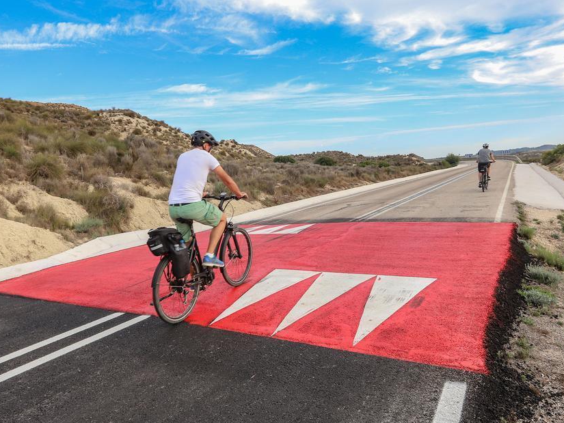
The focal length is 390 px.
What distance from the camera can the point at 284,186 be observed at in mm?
23168

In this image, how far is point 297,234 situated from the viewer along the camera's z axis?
1032cm

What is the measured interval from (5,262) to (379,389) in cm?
864

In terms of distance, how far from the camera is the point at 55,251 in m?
9.38

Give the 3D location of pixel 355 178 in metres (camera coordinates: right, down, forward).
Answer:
(6.34, -2.88, 34.38)

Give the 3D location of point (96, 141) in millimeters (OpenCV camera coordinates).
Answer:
(-9145, -3423, 18522)

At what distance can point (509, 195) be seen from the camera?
16248 millimetres

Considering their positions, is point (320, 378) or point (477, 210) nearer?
point (320, 378)

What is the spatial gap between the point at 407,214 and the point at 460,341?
29.4 feet

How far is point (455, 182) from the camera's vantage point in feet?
88.7

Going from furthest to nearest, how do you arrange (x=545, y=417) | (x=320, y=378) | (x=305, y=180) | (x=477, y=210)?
(x=305, y=180) > (x=477, y=210) > (x=320, y=378) > (x=545, y=417)

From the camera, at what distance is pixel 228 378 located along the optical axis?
335 centimetres

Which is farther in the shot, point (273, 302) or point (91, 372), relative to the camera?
point (273, 302)

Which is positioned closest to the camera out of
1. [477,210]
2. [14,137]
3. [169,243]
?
[169,243]

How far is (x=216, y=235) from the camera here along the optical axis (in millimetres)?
5107

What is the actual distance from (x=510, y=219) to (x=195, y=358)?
9516 millimetres

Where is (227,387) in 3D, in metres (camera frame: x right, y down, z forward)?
(-0.45, 1.46, 3.21)

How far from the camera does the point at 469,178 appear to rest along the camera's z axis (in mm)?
29702

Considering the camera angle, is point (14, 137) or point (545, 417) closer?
point (545, 417)

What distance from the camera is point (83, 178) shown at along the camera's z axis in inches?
565

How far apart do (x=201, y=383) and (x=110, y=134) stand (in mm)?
24018

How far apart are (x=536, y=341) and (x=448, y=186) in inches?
811

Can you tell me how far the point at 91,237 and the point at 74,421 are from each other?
9066mm
